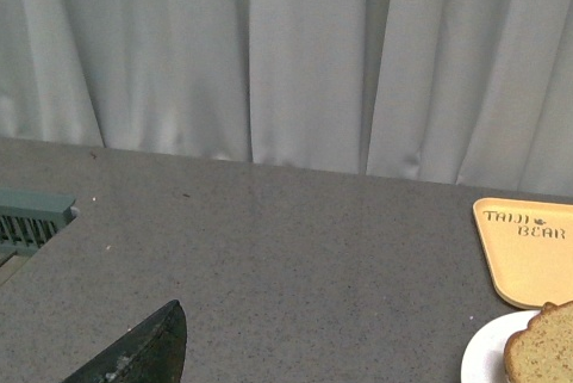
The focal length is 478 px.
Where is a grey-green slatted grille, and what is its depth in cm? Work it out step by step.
Pixel: (10, 219)
Edge pixels: (10, 251), (18, 190)
Size in pixels = sqrt((18 - 10)^2 + (251 - 190)^2) = 62 px
Physical size ≈ 8.7 cm
Depth = focal length * physical size / size in pixels = 478 * 8.7 / 62 = 67.1 cm
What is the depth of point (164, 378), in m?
0.088
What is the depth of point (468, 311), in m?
0.506
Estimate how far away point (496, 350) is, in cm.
43.0
